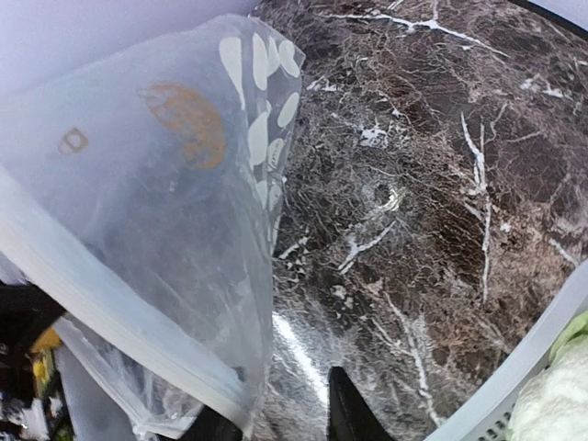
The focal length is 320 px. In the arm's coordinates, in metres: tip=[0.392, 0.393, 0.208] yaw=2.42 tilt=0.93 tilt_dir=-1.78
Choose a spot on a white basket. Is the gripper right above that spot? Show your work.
White basket: at (480, 420)
Where the gripper would land: (408, 341)
Gap right in the picture ≈ 0.061 m
Gap up in the picture ≈ -0.039 m
Picture right, in the arm's axes = (cos(yaw), sin(yaw)) = (cos(2.42), sin(2.42)) = (-0.751, 0.661)
Picture up, in the arm's axes = (-sin(yaw), cos(yaw)) = (-0.661, -0.751)
Move = gap right * picture right + gap up * picture up = 0.061 * (-0.751, 0.661) + (-0.039) * (-0.661, -0.751) = (-0.020, 0.070) m
Target = tip + move = (0.392, 0.393) + (-0.020, 0.070) = (0.372, 0.463) m
Length of the move = sqrt((-0.020)^2 + 0.070^2) = 0.073 m
Lined up (within 0.02 m)? 0.073 >= 0.02, so no
